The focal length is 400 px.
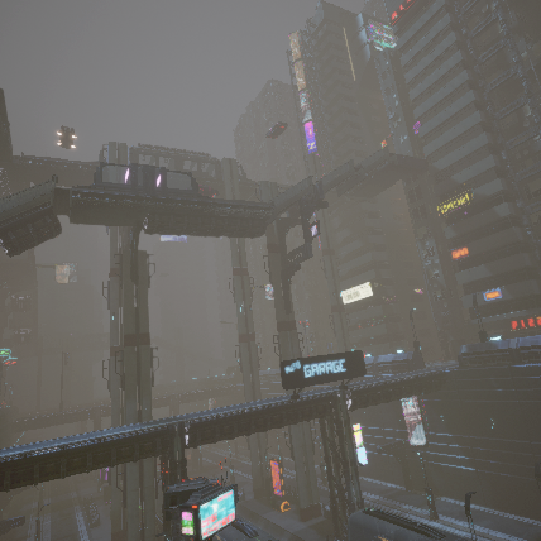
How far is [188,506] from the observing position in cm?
1922

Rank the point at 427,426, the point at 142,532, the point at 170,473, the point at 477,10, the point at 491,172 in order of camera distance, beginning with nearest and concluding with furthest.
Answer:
the point at 170,473
the point at 142,532
the point at 427,426
the point at 491,172
the point at 477,10

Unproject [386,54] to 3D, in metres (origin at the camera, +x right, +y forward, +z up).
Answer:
(18.82, 61.90, 35.02)

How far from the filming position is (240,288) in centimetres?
5565

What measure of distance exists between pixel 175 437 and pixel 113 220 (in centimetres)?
1974

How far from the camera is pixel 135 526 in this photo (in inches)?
1372

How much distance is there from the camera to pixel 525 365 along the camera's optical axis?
33.1 m

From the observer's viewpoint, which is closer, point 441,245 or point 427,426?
point 427,426

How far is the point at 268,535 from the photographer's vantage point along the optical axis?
41419 mm

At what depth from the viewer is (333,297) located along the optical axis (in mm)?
62079

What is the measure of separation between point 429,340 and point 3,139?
213ft

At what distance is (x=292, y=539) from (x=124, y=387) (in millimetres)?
20376

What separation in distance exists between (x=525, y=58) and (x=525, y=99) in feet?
19.5

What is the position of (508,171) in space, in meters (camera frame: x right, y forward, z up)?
(27.40, 44.00, 11.49)

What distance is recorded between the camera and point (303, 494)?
135 ft

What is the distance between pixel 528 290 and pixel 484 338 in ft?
27.0

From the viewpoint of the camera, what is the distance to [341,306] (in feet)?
205

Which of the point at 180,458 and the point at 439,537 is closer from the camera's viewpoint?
the point at 439,537

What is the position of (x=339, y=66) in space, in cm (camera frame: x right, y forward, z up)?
(1366, 7577, 4024)

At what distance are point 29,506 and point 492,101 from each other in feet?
279

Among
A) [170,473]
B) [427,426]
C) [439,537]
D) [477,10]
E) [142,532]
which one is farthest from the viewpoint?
[477,10]

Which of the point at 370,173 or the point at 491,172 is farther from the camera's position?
the point at 370,173

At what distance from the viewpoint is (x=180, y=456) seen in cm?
2829
